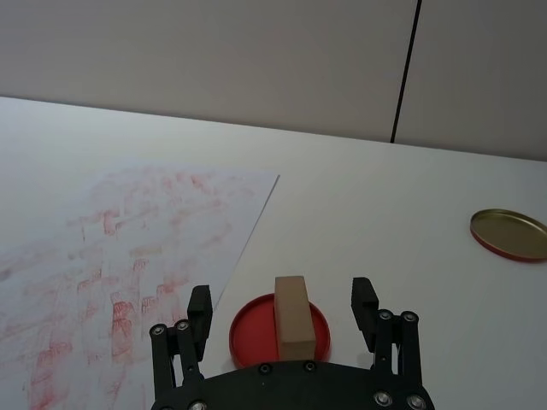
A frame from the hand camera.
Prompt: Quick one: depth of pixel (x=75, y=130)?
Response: Depth: 49.1 centimetres.

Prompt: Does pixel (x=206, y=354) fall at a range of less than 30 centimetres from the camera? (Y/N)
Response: Y

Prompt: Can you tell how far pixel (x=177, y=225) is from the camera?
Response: Close to 32.1 centimetres.

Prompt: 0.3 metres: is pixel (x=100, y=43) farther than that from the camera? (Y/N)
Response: Y

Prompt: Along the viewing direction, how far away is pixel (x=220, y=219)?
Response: Depth: 32.6 centimetres.

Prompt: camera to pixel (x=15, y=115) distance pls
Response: About 53.7 centimetres.

